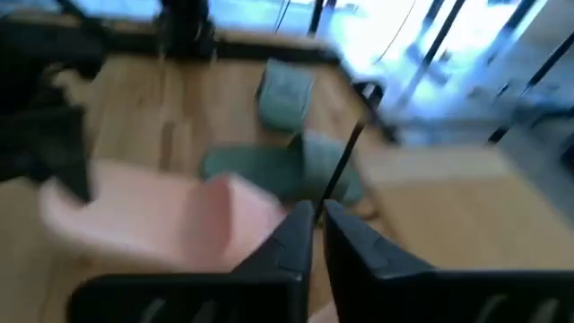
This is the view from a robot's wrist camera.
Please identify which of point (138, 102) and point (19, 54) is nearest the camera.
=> I'd say point (19, 54).
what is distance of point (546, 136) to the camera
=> About 2.395 m.
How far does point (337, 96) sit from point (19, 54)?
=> I get 0.557 m.
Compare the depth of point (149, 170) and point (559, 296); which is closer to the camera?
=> That would be point (559, 296).
